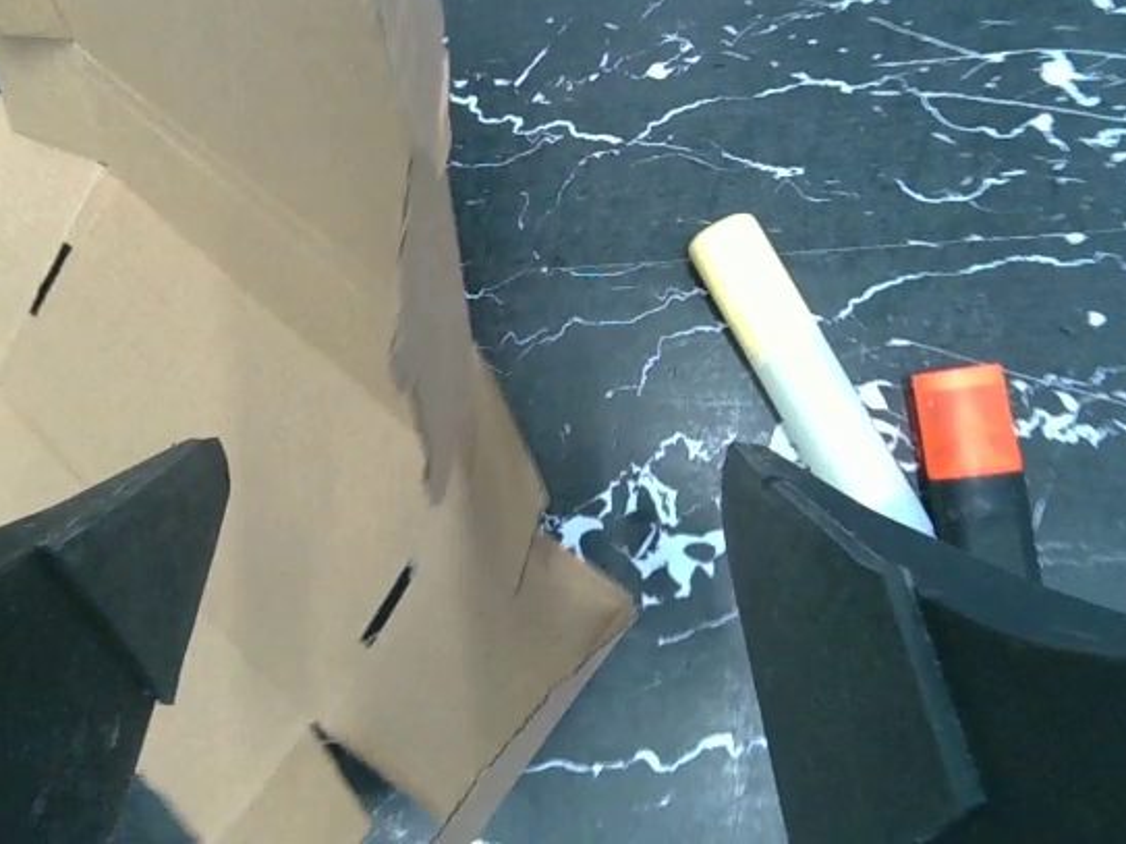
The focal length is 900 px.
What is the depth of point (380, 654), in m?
0.253
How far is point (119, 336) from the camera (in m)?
0.298
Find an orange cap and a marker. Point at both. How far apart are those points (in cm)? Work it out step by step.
Orange cap: at (967, 440), depth ≈ 26.8 cm
Marker: at (778, 334), depth ≈ 27.8 cm
Offset across the image ≈ 6.3 cm
Depth offset = 27.8 - 26.8 = 1.0 cm
Distance = sqrt(offset across the image^2 + depth offset^2) = sqrt(6.3^2 + 1.0^2) = 6.4 cm
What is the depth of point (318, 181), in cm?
20.2
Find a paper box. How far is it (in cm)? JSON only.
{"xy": [160, 231], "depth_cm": 29.2}
